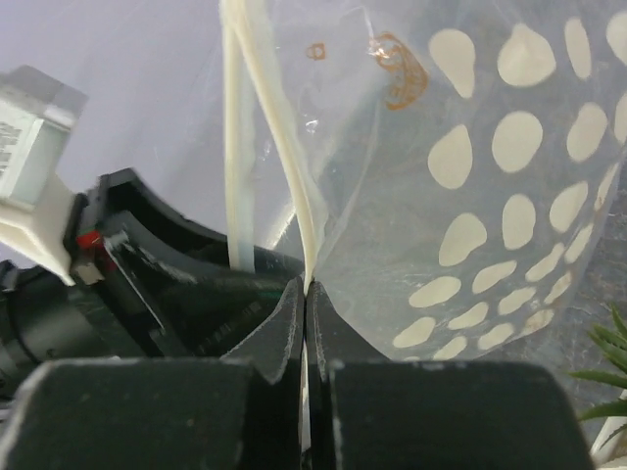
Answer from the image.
The camera sees the point at (x=208, y=421) at a depth of 31 millimeters.
The camera sees the point at (x=97, y=207) at a depth of 169 millimeters.
The camera sees the point at (x=194, y=233) at a depth of 213 millimeters.
The camera sees the point at (x=32, y=372) at a depth of 172 millimeters.
The camera sees the point at (x=125, y=206) at a depth of 192 millimeters.
